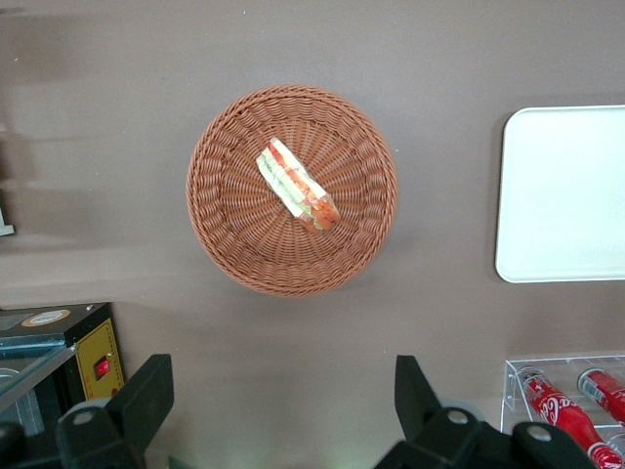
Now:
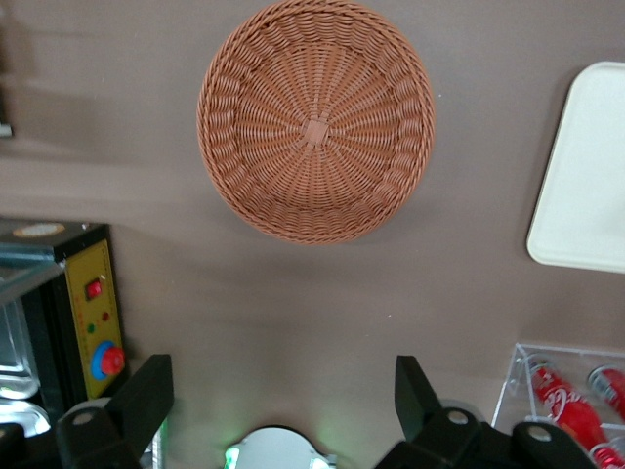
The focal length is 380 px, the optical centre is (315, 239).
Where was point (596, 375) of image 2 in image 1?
[583, 379]
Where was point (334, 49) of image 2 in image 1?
[300, 123]
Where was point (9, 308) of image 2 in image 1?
[21, 401]
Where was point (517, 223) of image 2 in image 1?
[484, 250]
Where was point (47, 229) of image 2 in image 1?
[53, 315]
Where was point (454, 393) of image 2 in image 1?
hidden
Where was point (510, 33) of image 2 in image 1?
[446, 93]
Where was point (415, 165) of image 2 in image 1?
[385, 213]
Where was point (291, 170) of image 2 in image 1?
[276, 231]
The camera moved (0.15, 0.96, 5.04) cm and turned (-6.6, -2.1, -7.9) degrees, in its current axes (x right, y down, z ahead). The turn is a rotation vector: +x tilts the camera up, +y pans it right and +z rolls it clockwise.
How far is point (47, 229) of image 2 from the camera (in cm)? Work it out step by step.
Match in image 1: (53, 315)
Lens distortion: small
With the camera's turn undone = (53, 315) rotated by (6.6, 2.1, 7.9) degrees = (71, 235)
Parallax in x = 71 - 47 = 24 px
Pixels from centre = 71 - 315 = -244 px
Depth = (focal length * move right - pixels from centre * move ahead) / parallax = (380 * 0.15 - (-244) * 5.04) / 24 = (57 - (-1229.76)) / 24 = 1286.76 / 24 = 53.6 cm
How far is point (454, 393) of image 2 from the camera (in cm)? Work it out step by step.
Match in image 1: hidden, so can't triangulate
Depth by eye ≈ 62.9 cm
